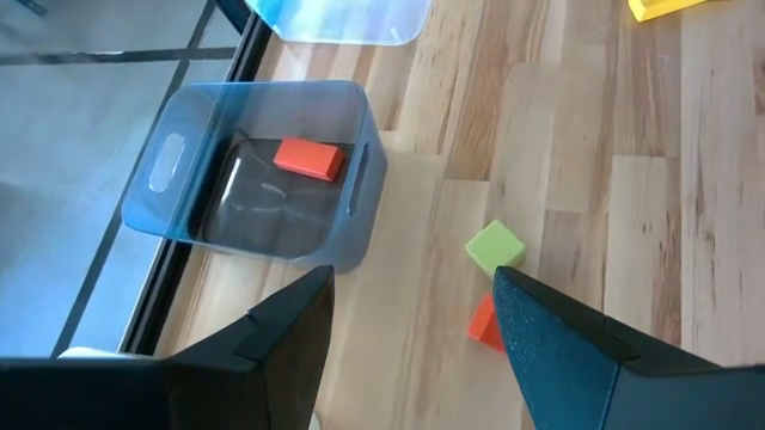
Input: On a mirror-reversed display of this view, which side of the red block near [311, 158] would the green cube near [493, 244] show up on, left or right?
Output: Left
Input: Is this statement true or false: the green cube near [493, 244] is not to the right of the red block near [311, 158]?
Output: False
